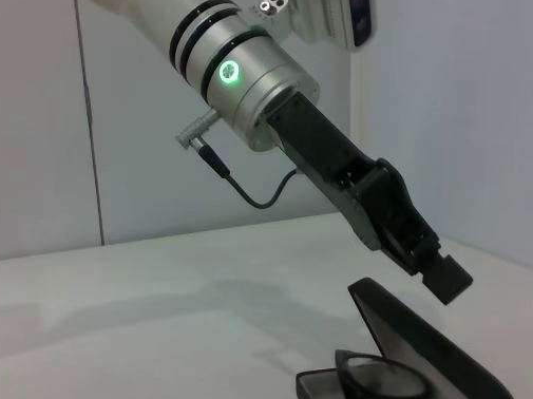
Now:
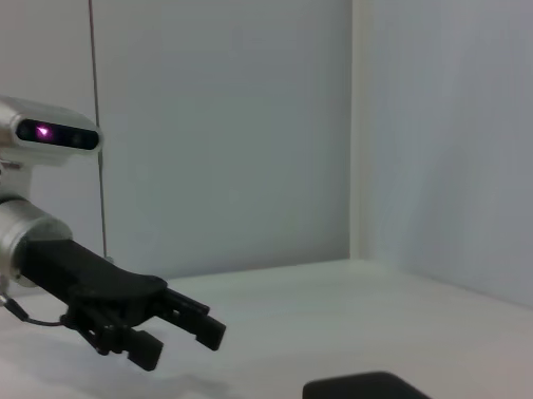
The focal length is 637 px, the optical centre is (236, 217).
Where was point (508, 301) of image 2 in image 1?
[504, 256]
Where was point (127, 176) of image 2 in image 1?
[118, 134]
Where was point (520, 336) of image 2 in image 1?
[512, 295]
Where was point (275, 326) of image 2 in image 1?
[266, 287]
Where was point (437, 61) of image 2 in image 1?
[436, 6]
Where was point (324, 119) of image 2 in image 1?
[322, 68]
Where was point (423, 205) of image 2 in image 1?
[422, 157]
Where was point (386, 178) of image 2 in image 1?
[386, 129]
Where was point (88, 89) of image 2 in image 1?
[72, 45]
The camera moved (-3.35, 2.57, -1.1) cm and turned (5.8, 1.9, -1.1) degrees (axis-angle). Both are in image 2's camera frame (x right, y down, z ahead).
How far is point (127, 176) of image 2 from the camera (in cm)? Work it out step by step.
Match in image 1: (118, 134)
Lens distortion: small
Corrected for the turn = (118, 134) rotated by (-5.8, -1.9, 1.1) degrees = (98, 196)
Shift in x = 98 − 127 = -29 px
Pixels from centre = 98 − 236 = -138 px
Depth = (focal length × move right − pixels from centre × move ahead) ÷ shift = (637 × (-3.35) − (-138) × (-1.1)) ÷ (-29) = (-2133.95 − 151.8) ÷ (-29) = -2285.75 ÷ (-29) = 78.8 cm
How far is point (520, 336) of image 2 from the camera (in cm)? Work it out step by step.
Match in image 1: (512, 295)
Lens distortion: small
Corrected for the turn = (512, 295) rotated by (-5.8, -1.9, 1.1) degrees = (490, 365)
Shift in x = 490 − 520 = -30 px
Pixels from centre = 490 − 236 = 254 px
Depth = (focal length × move right − pixels from centre × move ahead) ÷ shift = (637 × (-3.35) − 254 × (-1.1)) ÷ (-30) = (-2133.95 − (-279.4)) ÷ (-30) = -1854.55 ÷ (-30) = 61.8 cm
